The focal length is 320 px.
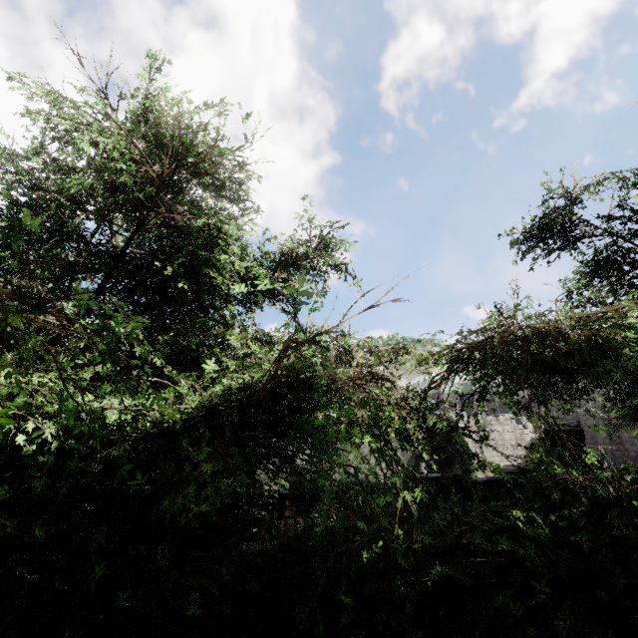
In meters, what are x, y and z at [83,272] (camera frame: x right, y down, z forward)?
(-3.21, -0.63, 4.34)

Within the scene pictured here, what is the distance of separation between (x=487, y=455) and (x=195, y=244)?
30975 millimetres

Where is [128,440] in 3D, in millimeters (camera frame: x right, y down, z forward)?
(-1377, 874, 2301)

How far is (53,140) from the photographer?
4.14 metres

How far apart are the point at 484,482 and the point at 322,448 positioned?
753cm

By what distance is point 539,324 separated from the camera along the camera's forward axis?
274cm

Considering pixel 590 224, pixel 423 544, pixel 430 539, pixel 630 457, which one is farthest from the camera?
pixel 630 457

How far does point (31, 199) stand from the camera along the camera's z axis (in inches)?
178

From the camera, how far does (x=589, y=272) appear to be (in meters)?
5.54

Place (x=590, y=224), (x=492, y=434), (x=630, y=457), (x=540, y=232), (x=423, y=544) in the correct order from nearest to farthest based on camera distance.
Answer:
(x=423, y=544) → (x=590, y=224) → (x=540, y=232) → (x=630, y=457) → (x=492, y=434)

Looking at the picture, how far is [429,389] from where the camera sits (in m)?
3.62

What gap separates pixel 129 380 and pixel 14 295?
19.4 inches

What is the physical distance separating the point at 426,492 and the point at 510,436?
25135mm

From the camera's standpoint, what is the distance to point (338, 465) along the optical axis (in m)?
2.77

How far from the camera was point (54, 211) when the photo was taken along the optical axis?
11.2 feet

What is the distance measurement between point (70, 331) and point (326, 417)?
2.58m

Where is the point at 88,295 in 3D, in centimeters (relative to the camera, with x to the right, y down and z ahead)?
(-82, -8, 114)

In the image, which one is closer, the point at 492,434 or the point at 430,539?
the point at 430,539

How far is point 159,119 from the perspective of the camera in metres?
3.11

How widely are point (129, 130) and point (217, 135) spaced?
2.04m

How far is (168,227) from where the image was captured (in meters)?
3.90

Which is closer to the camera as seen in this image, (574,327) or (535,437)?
(574,327)
